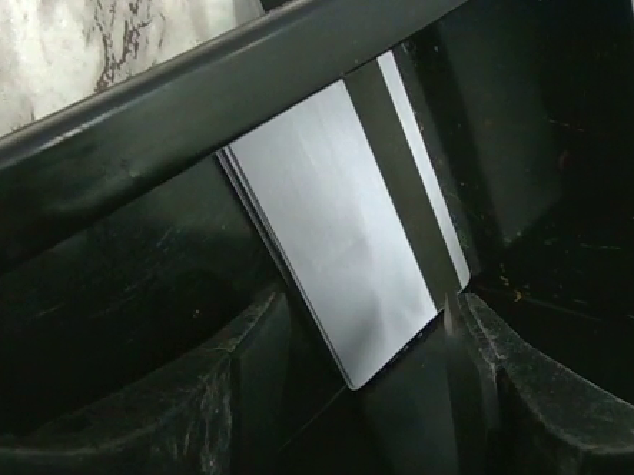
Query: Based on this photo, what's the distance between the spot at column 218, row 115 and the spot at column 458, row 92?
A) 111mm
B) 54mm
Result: A
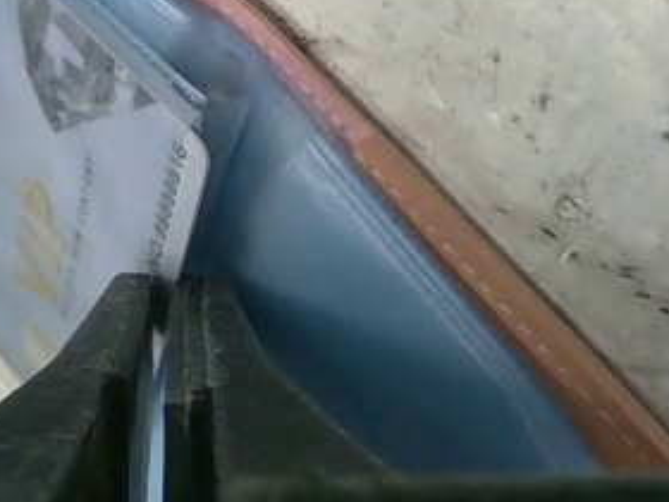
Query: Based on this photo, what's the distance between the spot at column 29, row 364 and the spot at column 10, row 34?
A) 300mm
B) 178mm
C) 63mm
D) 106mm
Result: C
